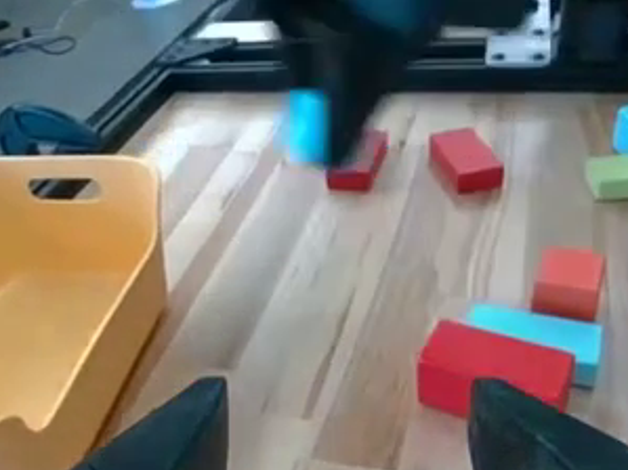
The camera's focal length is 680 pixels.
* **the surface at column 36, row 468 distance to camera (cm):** 26
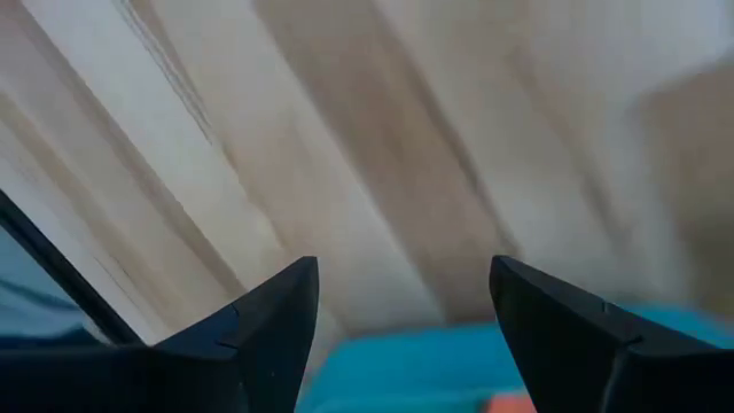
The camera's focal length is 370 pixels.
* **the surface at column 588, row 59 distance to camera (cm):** 12
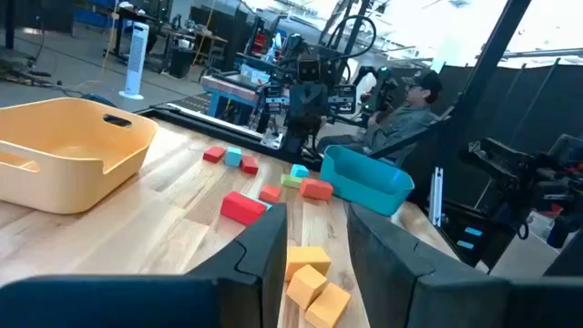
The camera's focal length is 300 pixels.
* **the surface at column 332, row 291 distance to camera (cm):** 34
